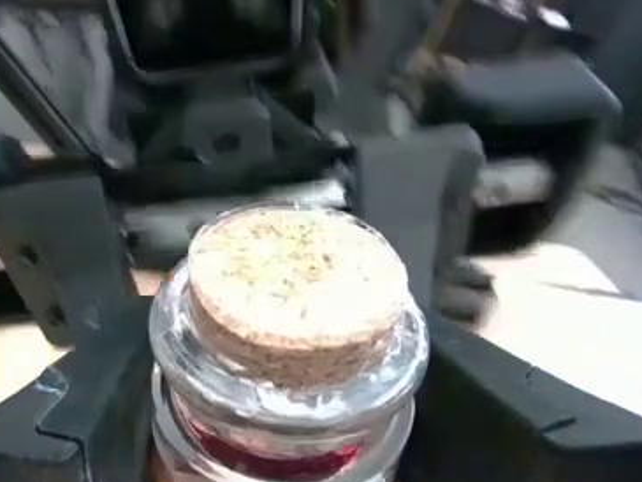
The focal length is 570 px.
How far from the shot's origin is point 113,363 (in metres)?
0.073

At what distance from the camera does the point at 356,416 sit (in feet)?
0.237

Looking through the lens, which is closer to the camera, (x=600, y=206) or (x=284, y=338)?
(x=284, y=338)

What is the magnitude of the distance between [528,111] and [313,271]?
8.9 centimetres

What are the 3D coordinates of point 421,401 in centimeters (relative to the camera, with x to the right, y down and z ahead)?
(1.5, 2.4, 9.1)

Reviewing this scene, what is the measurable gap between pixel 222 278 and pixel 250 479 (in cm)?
2.7

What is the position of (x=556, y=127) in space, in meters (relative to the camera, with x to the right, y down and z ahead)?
(0.058, -0.029, 0.155)

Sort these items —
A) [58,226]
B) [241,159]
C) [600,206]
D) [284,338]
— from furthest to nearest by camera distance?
1. [600,206]
2. [241,159]
3. [58,226]
4. [284,338]

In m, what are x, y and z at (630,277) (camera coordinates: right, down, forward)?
(1.392, 0.162, 2.873)

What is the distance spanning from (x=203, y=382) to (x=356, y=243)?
0.030 m

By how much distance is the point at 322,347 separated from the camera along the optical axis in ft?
0.232

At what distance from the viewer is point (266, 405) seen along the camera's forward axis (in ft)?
0.232

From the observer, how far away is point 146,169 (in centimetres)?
14.3

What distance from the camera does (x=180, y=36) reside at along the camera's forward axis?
135mm

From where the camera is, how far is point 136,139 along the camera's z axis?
0.477ft

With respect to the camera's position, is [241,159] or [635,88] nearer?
[241,159]

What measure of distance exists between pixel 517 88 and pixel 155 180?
0.092 meters

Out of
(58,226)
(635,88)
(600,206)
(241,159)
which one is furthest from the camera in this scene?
(635,88)

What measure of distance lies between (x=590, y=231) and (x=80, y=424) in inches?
135.03

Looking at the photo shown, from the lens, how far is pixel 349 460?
7.9cm

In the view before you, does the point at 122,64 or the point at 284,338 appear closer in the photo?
the point at 284,338

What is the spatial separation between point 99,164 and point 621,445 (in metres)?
0.123

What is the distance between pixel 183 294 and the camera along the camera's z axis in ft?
0.265
